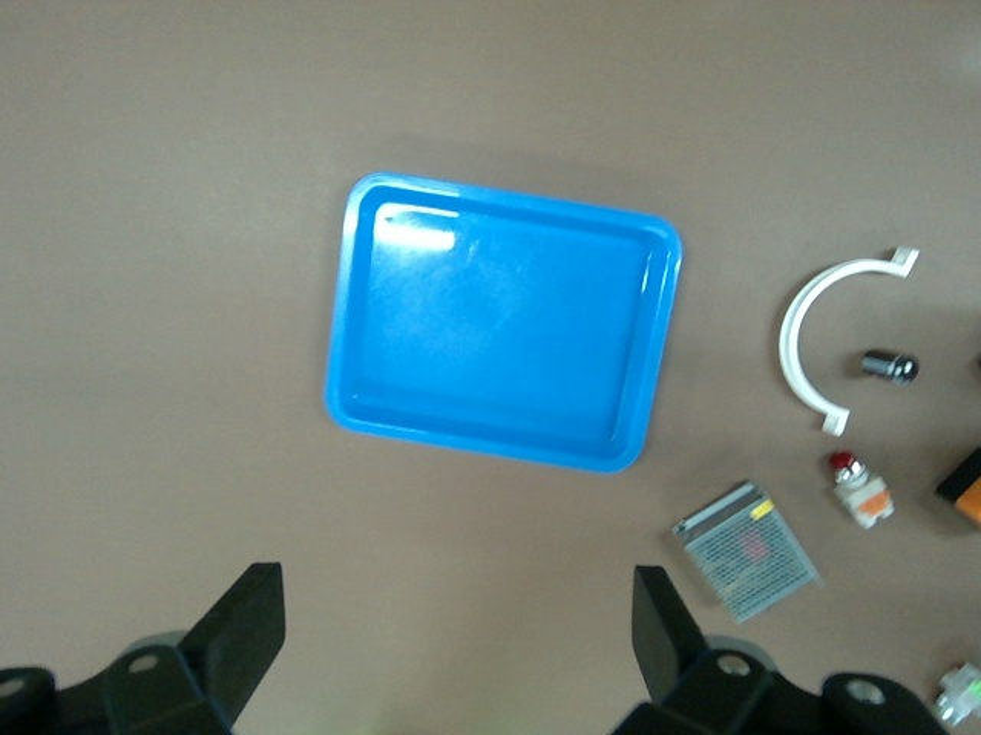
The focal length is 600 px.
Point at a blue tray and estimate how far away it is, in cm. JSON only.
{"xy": [501, 314], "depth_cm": 62.6}
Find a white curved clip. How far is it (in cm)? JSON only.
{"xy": [836, 414], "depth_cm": 61.9}
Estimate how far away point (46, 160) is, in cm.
60.9
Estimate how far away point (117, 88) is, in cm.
59.5
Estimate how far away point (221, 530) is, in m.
0.674
